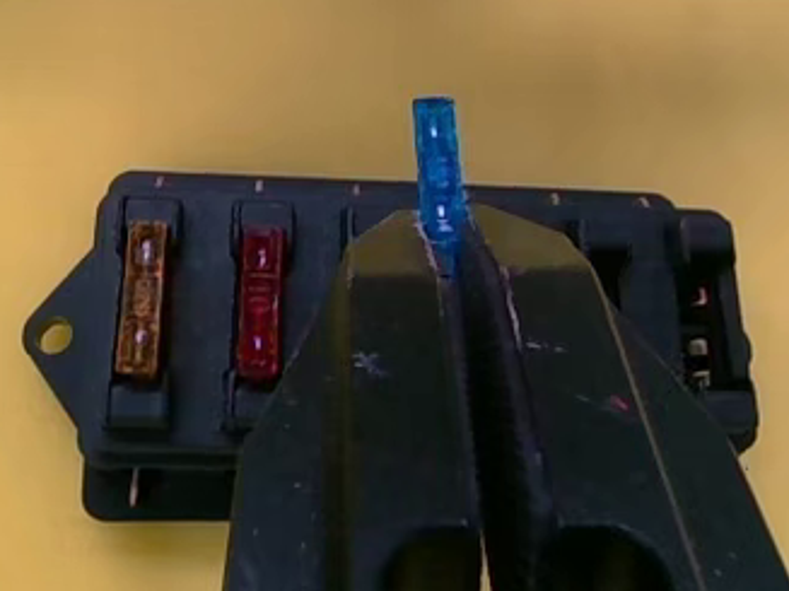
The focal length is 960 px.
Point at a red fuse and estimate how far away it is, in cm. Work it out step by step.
Position in the image: (259, 244)
Edges: (257, 384), (261, 230)
Apparent span = √((261 - 257)² + (384 - 230)²) = 154 px
Real span ≈ 2.0 cm
Distance = focal length · real span / apparent span = 960 · 2.0 / 154 = 12.5 cm
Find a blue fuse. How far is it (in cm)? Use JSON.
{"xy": [442, 196], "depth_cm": 9.6}
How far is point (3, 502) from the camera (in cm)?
13.9
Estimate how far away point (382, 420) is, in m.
0.06
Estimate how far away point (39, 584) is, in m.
0.14
